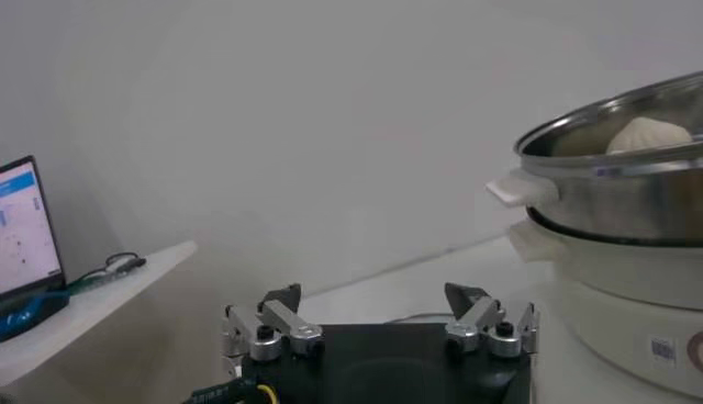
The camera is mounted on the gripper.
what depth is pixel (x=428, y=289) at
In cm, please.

Around 61.6 centimeters

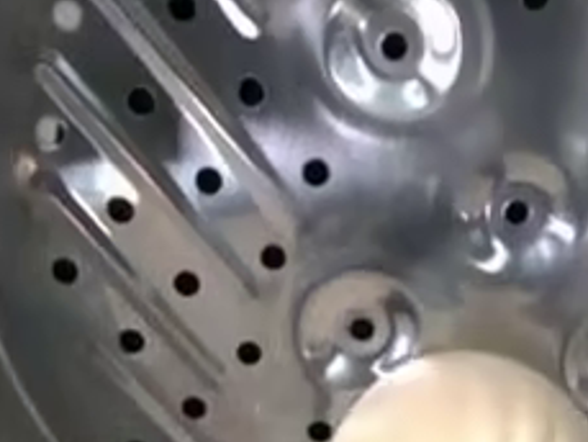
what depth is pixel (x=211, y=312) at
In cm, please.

Around 22.9 centimeters

